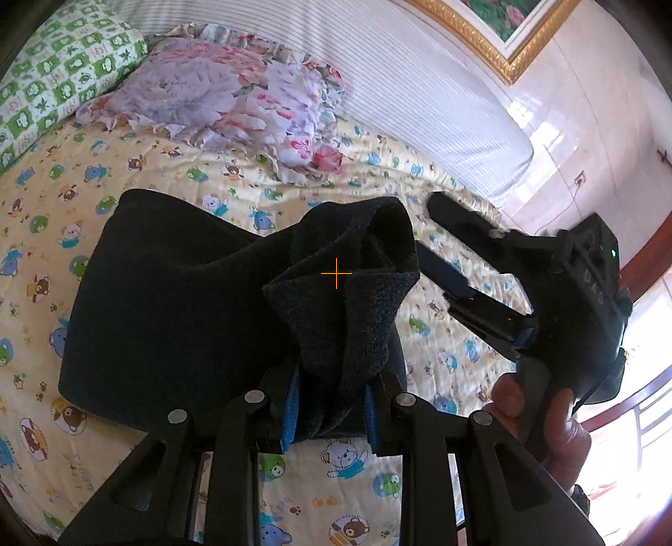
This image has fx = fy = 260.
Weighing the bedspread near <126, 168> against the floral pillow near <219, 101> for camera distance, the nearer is the bedspread.
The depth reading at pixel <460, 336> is 299 millimetres.
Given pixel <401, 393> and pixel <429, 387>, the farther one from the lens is pixel <429, 387>.
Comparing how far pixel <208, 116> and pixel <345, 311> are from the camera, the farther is pixel <208, 116>.
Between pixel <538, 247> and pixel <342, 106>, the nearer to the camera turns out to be pixel <538, 247>.
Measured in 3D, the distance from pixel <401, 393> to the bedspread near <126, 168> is 342 millimetres.
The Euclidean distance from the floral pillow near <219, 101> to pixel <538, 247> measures 403 millimetres.
